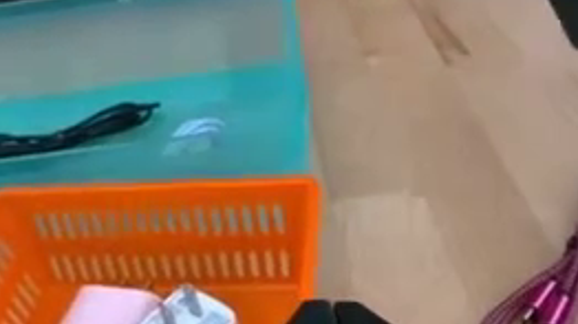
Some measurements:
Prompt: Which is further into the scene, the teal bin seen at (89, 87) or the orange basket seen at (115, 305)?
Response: the teal bin

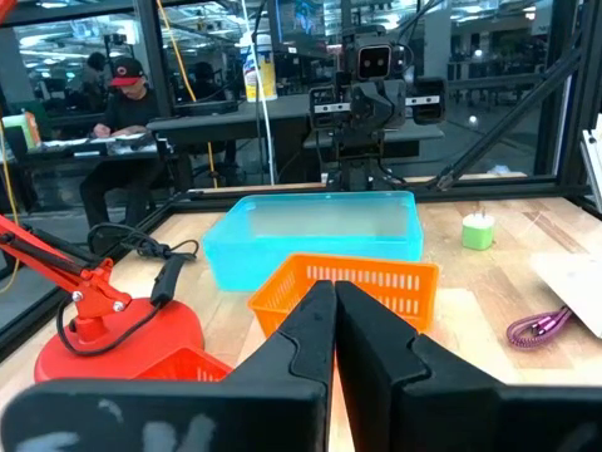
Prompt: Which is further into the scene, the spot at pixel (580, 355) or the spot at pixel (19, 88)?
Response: the spot at pixel (19, 88)

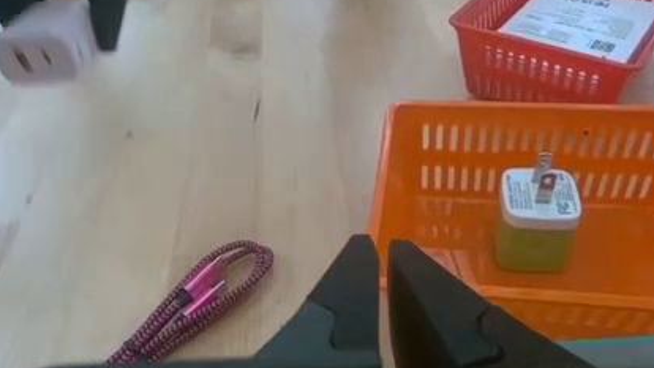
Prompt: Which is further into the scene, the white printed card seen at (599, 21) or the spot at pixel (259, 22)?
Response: the spot at pixel (259, 22)

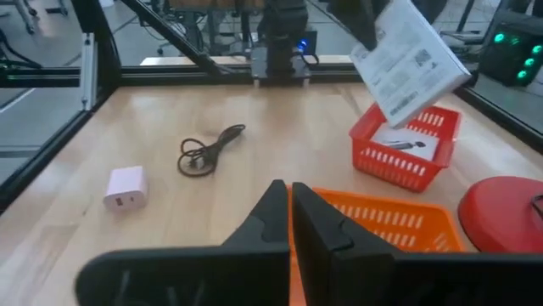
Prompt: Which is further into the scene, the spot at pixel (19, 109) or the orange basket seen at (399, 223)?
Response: the spot at pixel (19, 109)

